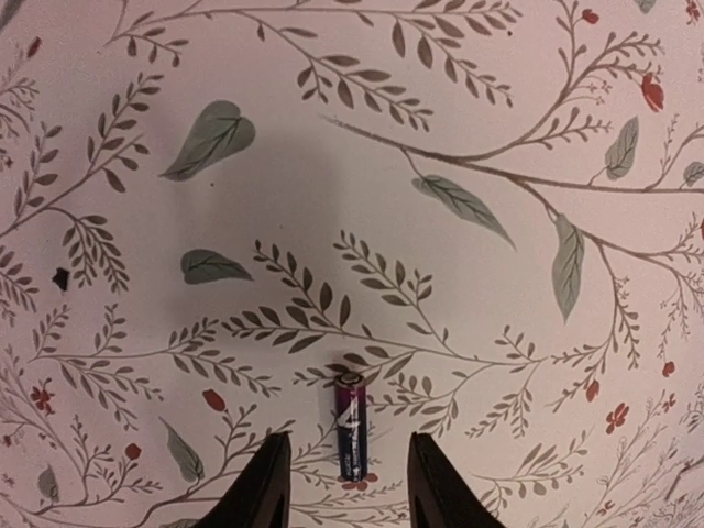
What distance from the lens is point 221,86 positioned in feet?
0.334

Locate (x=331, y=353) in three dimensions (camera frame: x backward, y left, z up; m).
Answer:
(-0.120, 0.006, -0.031)

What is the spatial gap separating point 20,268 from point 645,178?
9.80 inches

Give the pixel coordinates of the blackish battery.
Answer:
(350, 413)

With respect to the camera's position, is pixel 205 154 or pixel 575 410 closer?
pixel 205 154

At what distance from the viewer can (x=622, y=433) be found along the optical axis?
0.467 ft

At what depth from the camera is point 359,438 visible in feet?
0.385

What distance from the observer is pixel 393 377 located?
12.3cm

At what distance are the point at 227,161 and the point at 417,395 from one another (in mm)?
100

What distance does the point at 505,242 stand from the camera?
118 mm

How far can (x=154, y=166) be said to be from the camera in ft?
0.342

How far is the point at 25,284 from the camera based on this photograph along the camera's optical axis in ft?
0.350

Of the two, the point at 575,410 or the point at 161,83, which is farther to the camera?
the point at 575,410

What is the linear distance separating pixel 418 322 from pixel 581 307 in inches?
2.63

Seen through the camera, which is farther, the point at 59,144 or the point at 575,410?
the point at 575,410

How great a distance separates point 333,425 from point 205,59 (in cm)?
13.0

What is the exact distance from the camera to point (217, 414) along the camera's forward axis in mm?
121

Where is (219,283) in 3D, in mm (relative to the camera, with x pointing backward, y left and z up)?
(-113, 41, -8)
